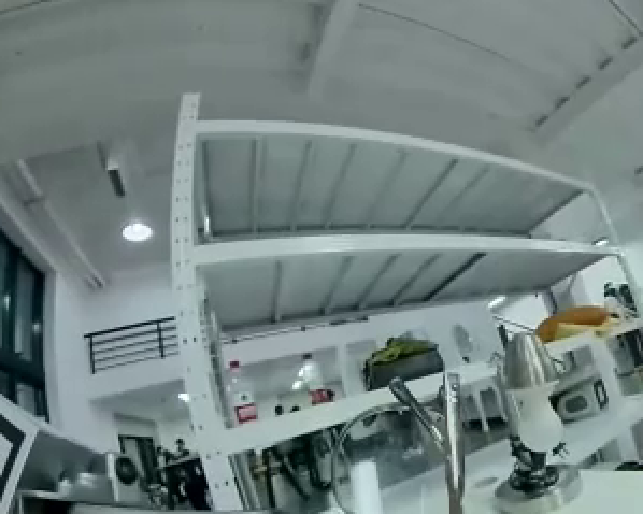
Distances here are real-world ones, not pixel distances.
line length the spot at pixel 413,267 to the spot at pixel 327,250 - 42.3 cm
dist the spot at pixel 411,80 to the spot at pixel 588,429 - 230.6 cm
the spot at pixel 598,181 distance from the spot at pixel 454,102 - 242.4 cm
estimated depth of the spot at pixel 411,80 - 212.6 cm
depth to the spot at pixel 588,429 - 85.2 cm
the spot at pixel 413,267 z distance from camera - 116.8 cm
